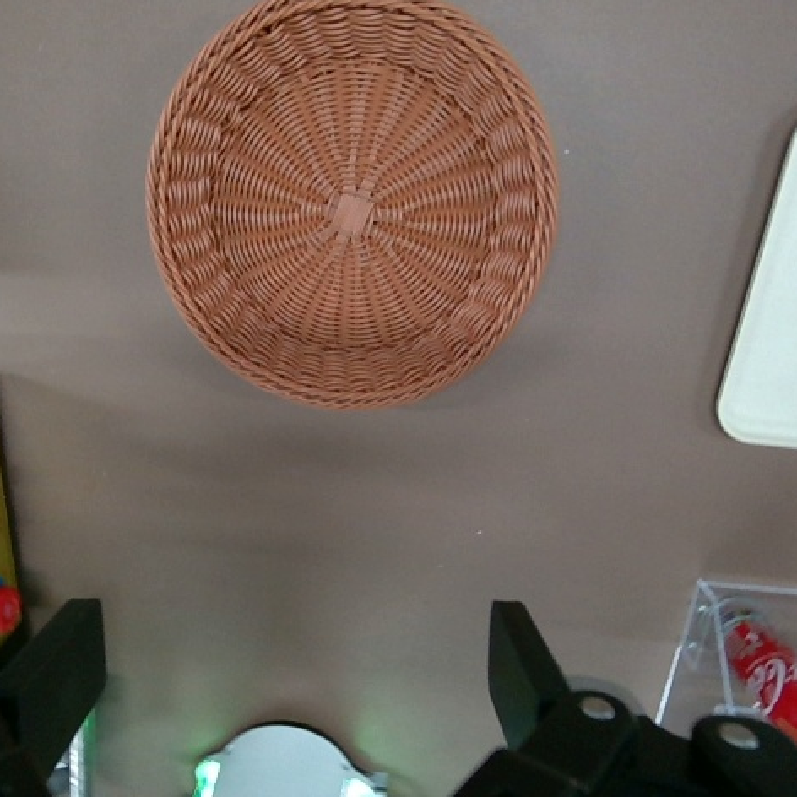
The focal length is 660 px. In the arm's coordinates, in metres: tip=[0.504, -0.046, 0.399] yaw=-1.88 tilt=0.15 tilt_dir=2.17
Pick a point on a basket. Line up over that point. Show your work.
Basket: pixel (352, 173)
Going straight down, the gripper lands at: (377, 332)
Gap right in the picture ≈ -0.019 m
Gap up in the picture ≈ 0.122 m
Picture right, in the arm's axes = (cos(yaw), sin(yaw)) = (cos(-1.88), sin(-1.88)) = (-0.304, -0.953)
Picture up, in the arm's axes = (-sin(yaw), cos(yaw)) = (0.953, -0.304)
Move = gap right * picture right + gap up * picture up = -0.019 * (-0.304, -0.953) + 0.122 * (0.953, -0.304) = (0.122, -0.019) m
Target = tip + move = (0.504, -0.046) + (0.122, -0.019) = (0.626, -0.065) m
Length of the move = sqrt(0.122^2 + (-0.019)^2) = 0.123 m
Lined up before the move (within 0.02 m)? 0.123 >= 0.02, so no
